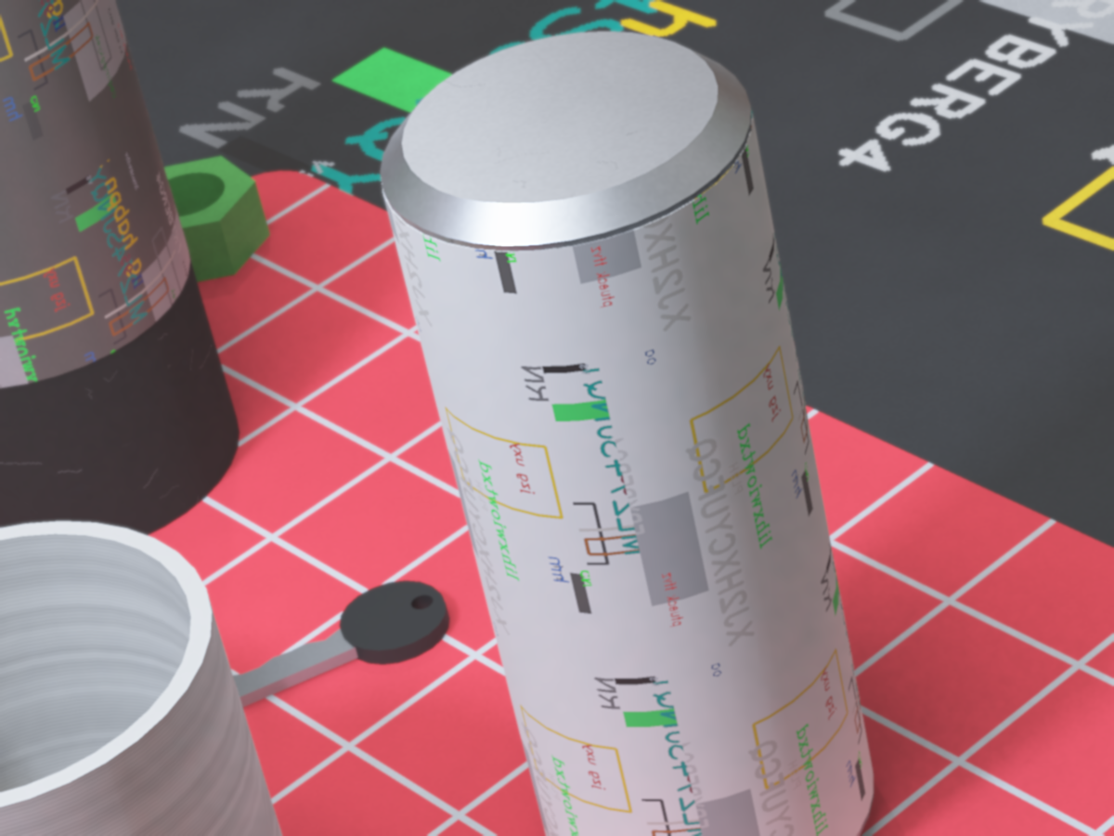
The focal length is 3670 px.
<question>For the surface at (142,197) and the can near (631,438), how much farther from the camera is the first in cm?</question>
<answer>14.5</answer>
<question>How far is the surface at (834,239) from me, looking through this camera in cm?</question>
<answer>72.2</answer>
<question>For this image, is the key near (361,635) less than 90 cm away from the camera?</question>
<answer>yes</answer>
<question>Please report the distance between the lens and the surface at (757,505). Give it in cm.</question>
<answer>52.8</answer>
<question>depth of the surface at (171,163)
Give it in cm.</question>
<answer>79.5</answer>
